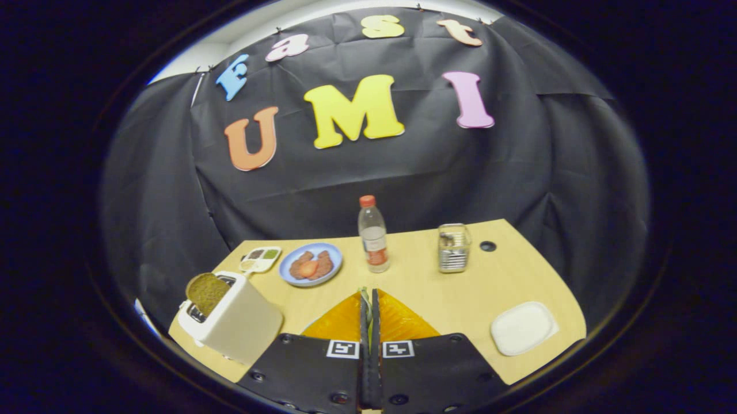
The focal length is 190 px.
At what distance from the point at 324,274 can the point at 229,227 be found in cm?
77.2

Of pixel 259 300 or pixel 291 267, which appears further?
pixel 291 267

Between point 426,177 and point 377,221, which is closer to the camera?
point 377,221

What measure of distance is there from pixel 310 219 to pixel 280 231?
189mm

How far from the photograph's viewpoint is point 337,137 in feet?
2.222

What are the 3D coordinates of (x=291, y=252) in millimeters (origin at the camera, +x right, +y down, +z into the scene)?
(-282, 163, 578)

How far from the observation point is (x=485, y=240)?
0.508 metres

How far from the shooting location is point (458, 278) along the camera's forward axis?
39.2 centimetres

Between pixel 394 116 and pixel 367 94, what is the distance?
155 mm

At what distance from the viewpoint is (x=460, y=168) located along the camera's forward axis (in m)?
0.680

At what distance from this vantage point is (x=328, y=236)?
0.838m

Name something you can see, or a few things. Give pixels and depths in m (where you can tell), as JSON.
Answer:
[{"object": "red cap", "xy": [368, 202], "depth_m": 0.408}, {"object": "brown bread slice", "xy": [322, 264], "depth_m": 0.516}, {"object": "white tray", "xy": [523, 328]}, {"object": "small divided dish", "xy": [260, 259], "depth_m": 0.567}, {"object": "metal wire basket", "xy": [452, 248]}, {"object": "cream toaster", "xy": [239, 325]}]

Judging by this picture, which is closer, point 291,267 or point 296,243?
point 291,267

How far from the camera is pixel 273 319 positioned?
0.927ft

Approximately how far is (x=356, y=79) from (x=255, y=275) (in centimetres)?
92.8

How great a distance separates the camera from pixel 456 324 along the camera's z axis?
0.880 feet

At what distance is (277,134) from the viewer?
667 millimetres

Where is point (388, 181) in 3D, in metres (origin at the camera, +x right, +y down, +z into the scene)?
(0.059, -0.129, 0.722)
